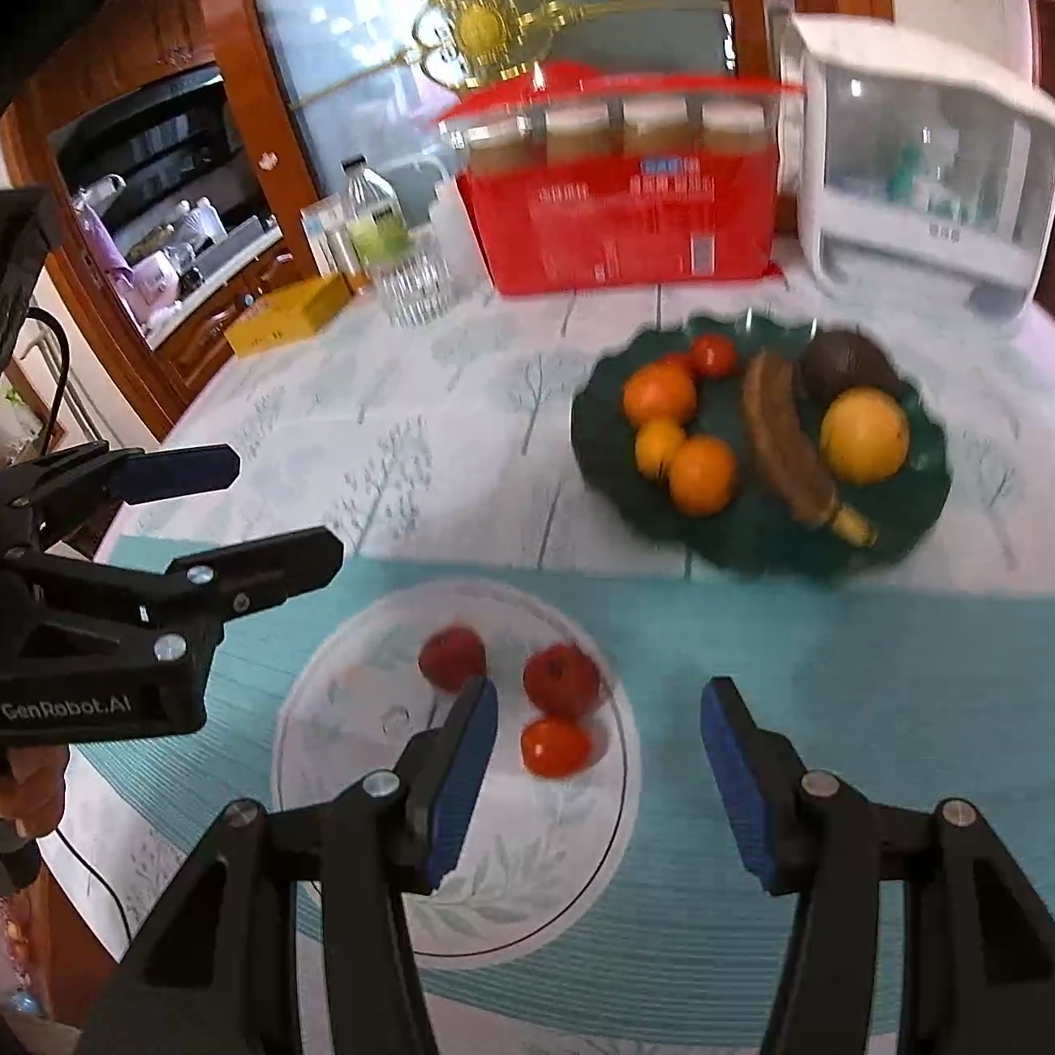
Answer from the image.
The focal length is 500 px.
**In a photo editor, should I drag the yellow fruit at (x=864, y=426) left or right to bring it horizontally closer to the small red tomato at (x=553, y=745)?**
Left

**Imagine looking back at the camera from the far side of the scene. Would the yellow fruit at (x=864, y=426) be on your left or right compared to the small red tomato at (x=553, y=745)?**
Left

